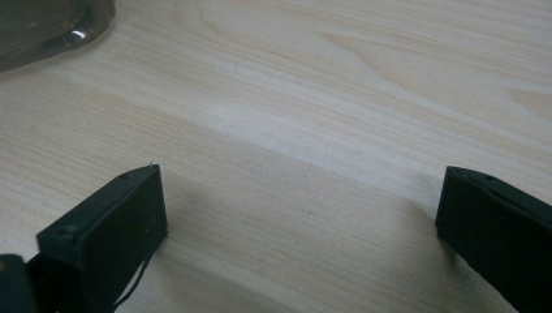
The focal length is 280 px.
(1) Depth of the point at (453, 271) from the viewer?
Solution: 9 centimetres
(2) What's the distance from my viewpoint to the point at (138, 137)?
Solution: 11 centimetres
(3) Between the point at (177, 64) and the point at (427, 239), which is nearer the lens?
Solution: The point at (427, 239)
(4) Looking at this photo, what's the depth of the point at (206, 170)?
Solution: 11 centimetres
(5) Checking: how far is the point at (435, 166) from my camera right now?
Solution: 11 centimetres
